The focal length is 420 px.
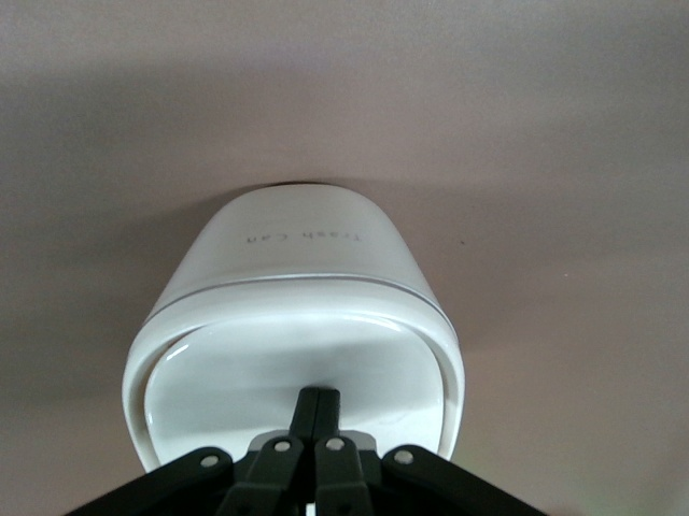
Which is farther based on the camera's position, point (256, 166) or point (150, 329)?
point (256, 166)

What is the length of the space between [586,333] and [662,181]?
0.128m

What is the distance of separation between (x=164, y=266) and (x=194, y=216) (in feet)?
0.140

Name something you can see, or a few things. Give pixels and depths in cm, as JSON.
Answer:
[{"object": "trash can", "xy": [301, 270], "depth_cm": 15.3}]

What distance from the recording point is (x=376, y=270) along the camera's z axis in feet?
0.525

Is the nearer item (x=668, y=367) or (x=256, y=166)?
(x=256, y=166)

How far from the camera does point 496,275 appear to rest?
0.296m

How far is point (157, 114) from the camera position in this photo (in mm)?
227

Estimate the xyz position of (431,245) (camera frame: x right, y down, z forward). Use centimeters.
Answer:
(5.5, -0.9, 28.0)

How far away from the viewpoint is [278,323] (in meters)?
0.140

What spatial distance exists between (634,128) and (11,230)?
0.387 m

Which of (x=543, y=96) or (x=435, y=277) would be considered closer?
(x=543, y=96)

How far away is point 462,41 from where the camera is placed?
22.0cm

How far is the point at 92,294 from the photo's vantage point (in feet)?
0.911

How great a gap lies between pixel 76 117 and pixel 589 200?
314mm

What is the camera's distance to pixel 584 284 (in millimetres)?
306

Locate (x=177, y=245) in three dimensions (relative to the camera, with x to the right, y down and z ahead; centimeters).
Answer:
(-11.0, -0.8, 26.5)

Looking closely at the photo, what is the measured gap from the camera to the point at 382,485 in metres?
0.100
